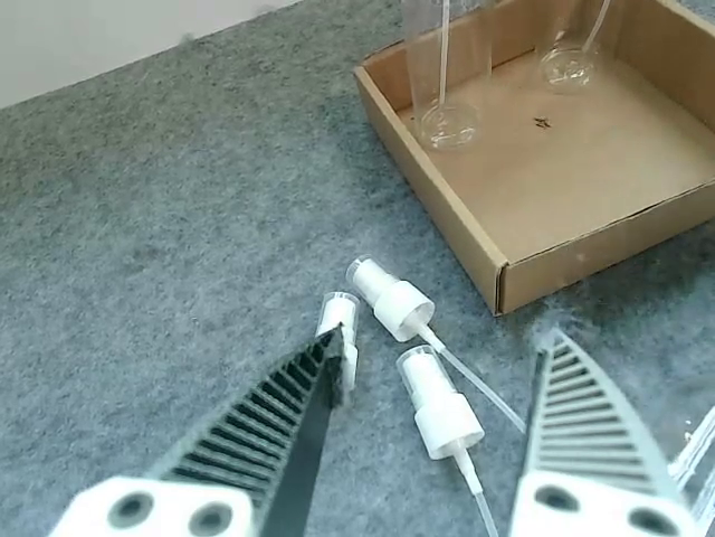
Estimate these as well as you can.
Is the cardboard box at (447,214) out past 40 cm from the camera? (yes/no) No
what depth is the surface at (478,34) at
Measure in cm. 25.6 cm
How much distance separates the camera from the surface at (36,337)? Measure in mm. 279 mm
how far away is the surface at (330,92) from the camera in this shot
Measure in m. 0.354 m
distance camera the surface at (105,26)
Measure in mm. 394 mm
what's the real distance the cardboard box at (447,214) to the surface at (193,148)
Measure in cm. 20.1 cm
